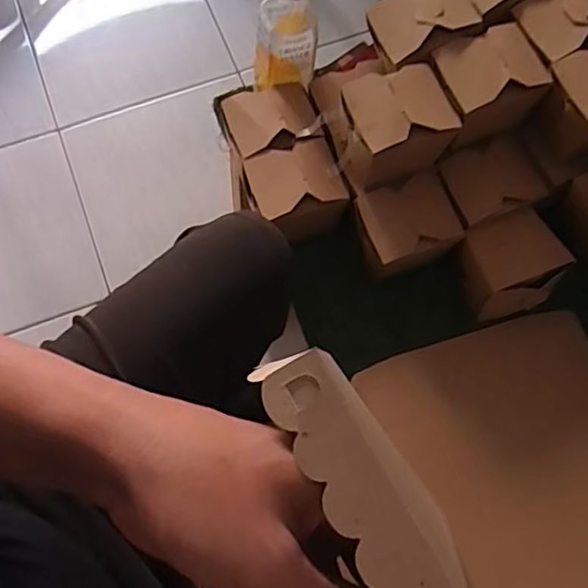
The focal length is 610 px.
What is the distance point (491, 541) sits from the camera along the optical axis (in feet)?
2.003

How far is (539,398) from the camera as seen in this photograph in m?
0.667

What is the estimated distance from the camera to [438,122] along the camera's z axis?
59.9 cm

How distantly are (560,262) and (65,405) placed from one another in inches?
21.17

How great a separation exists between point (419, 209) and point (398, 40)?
17.4cm

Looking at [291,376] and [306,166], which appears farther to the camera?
[306,166]

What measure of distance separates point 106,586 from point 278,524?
24.0 cm

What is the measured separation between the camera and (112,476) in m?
0.243

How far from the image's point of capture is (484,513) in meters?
0.621

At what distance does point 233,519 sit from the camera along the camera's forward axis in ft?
0.726

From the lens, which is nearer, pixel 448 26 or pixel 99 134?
pixel 448 26

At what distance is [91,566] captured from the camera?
40.8 centimetres

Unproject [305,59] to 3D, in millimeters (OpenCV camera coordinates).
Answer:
(13, -260, 686)

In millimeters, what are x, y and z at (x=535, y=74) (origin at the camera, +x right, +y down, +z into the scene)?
(238, -216, 612)

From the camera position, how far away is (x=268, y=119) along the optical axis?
2.231 ft

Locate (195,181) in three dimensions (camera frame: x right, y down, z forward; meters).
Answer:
(-0.184, -0.211, 1.155)

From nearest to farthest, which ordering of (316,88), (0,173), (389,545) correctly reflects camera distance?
1. (389,545)
2. (316,88)
3. (0,173)

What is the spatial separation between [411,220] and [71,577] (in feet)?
1.540

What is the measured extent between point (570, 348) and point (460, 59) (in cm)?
33.8

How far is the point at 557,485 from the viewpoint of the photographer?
2.058 feet

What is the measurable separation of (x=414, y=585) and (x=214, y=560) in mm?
78

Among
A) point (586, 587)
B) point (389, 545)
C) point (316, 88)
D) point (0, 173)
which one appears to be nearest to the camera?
point (389, 545)

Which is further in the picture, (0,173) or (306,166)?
(0,173)
